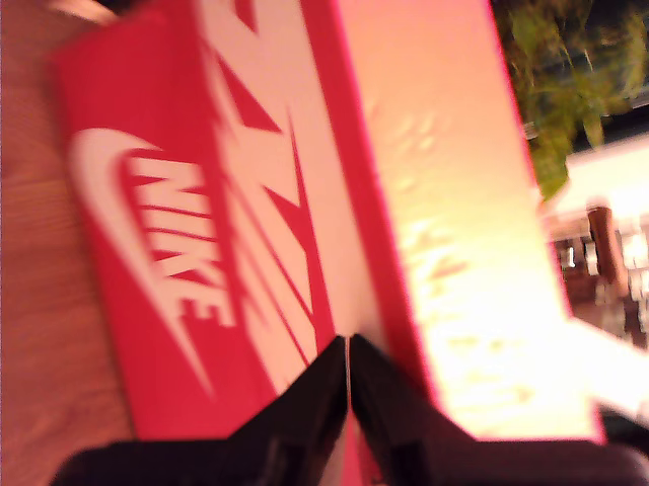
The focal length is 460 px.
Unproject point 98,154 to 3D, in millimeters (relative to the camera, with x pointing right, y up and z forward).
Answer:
(-165, 69, 321)

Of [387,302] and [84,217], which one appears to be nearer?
[387,302]

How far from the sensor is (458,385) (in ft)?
0.335

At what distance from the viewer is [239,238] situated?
10.94 inches

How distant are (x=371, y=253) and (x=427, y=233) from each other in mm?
17

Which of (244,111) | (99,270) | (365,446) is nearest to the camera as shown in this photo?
(365,446)

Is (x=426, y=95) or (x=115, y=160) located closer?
(x=426, y=95)

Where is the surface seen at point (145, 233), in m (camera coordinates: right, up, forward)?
(-0.130, 0.013, 0.315)

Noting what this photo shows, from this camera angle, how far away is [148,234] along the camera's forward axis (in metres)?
0.314

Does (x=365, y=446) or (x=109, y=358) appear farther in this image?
(x=109, y=358)

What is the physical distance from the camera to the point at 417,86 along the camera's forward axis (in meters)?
0.108

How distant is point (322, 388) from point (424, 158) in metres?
0.057

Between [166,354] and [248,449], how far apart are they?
0.933 ft

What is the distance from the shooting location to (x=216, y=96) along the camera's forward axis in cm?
26.8

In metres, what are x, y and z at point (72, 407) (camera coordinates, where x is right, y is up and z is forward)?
(-0.173, -0.102, 0.302)

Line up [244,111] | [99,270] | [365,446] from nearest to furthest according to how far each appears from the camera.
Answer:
[365,446]
[244,111]
[99,270]

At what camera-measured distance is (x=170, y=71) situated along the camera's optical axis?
0.286m

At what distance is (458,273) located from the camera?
106 mm

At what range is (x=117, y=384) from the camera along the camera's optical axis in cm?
33.5

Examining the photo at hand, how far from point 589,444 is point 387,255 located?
0.060 metres

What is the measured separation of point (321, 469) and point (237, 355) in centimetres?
21.4

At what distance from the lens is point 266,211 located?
263 millimetres

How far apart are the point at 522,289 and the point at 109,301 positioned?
31.1 cm
